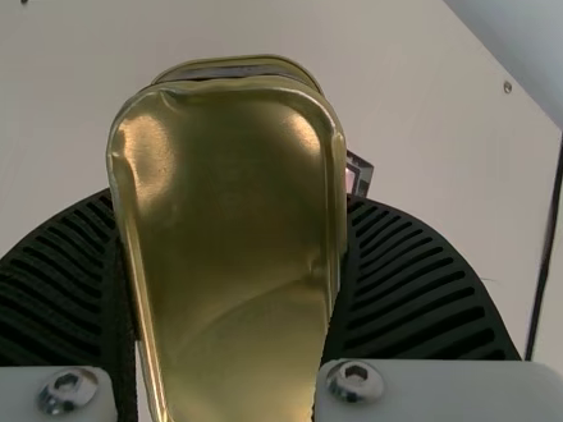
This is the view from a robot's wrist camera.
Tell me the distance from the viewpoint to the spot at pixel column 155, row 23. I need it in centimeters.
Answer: 31.2cm.
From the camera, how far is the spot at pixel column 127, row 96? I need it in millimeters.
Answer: 302mm.
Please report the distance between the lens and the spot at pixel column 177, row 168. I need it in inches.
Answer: 4.0in.
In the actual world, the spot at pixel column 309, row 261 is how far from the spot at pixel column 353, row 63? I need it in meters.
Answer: 0.354m.
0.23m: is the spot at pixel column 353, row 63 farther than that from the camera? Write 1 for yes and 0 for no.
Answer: 1
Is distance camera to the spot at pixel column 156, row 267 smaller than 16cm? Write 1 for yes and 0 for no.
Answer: 1
